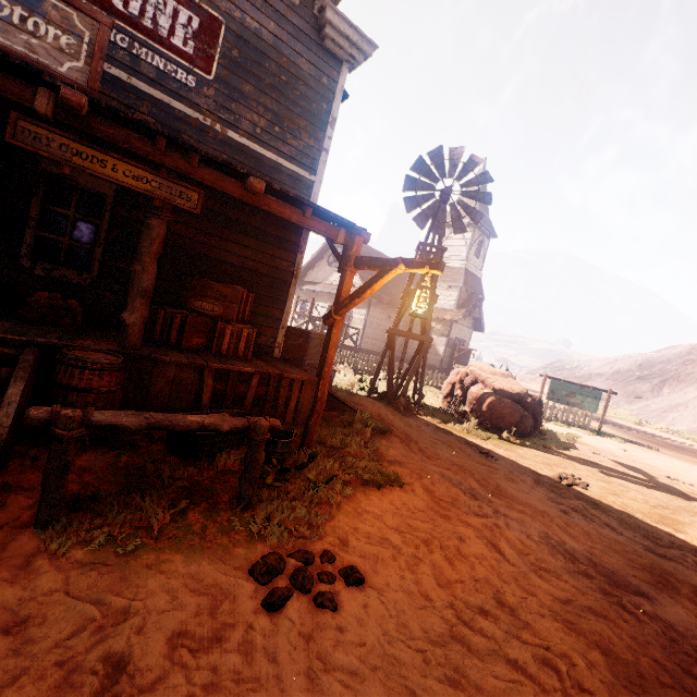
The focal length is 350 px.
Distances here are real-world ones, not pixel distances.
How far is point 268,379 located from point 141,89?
5.20 metres

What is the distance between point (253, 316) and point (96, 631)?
19.6 ft

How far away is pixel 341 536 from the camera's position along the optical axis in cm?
345

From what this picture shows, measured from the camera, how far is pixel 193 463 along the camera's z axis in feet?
13.7

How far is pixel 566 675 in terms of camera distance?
2.45 m

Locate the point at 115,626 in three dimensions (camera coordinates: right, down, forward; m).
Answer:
(-1.35, 1.61, 2.02)

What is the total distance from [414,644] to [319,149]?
27.3 feet

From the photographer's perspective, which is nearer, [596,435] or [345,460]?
[345,460]

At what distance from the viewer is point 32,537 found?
2496 millimetres

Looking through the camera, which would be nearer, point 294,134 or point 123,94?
point 123,94

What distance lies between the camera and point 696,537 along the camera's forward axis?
598 cm

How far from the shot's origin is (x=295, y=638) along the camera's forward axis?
2219 mm

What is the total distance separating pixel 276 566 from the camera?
8.93 ft

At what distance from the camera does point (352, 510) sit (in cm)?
402

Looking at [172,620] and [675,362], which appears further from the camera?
[675,362]

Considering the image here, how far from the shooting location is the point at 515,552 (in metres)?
3.98

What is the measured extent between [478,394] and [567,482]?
485cm

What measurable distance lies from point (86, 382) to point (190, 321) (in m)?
2.04

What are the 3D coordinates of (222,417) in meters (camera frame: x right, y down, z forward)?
(-1.20, 0.66, 3.32)

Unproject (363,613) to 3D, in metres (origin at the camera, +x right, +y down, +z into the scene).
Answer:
(0.11, 1.94, 2.54)

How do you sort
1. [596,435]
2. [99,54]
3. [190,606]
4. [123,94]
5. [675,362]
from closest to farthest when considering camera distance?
[190,606] < [99,54] < [123,94] < [596,435] < [675,362]

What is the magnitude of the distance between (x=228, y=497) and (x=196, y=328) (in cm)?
325

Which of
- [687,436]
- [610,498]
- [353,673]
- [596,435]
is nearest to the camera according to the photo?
[353,673]
